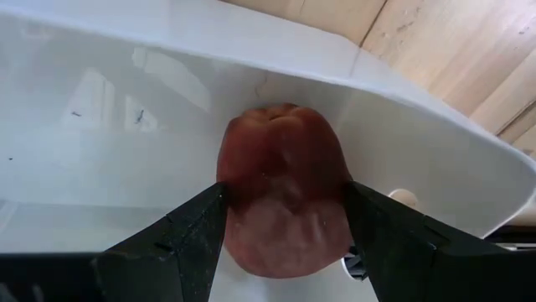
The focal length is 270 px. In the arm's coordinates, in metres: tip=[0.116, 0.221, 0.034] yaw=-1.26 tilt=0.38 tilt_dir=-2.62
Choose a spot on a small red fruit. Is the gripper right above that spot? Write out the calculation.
Small red fruit: pixel (285, 159)
Going straight down, the gripper lands at: (291, 196)
Error right in the picture ≈ -0.003 m
Error up in the picture ≈ 0.017 m
Picture right, in the arm's axes = (cos(yaw), sin(yaw)) = (cos(-1.26), sin(-1.26)) = (0.306, -0.952)
Picture up, in the arm's axes = (-sin(yaw), cos(yaw)) = (0.952, 0.306)
Move = error right × picture right + error up × picture up = -0.003 × (0.306, -0.952) + 0.017 × (0.952, 0.306) = (0.015, 0.008) m
New position = tip + move = (0.116, 0.221) + (0.015, 0.008) = (0.131, 0.229) m
Length of the move = √(0.015² + 0.008²) = 0.017 m
Lined up (within 0.02 m)? 0.017 < 0.02, so yes
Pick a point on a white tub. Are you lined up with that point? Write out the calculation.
White tub: pixel (126, 110)
Going straight down, the gripper lands at: (291, 196)
Error right in the picture ≈ -0.068 m
Error up in the picture ≈ 0.022 m
Picture right, in the arm's axes = (cos(yaw), sin(yaw)) = (cos(-1.26), sin(-1.26)) = (0.306, -0.952)
Picture up, in the arm's axes = (-sin(yaw), cos(yaw)) = (0.952, 0.306)
Move = error right × picture right + error up × picture up = -0.068 × (0.306, -0.952) + 0.022 × (0.952, 0.306) = (0.000, 0.071) m
New position = tip + move = (0.116, 0.221) + (0.000, 0.071) = (0.116, 0.292) m
Length of the move = √(0.000² + 0.071²) = 0.071 m
Lined up (within 0.02 m)? 0.071 ≥ 0.02, so no
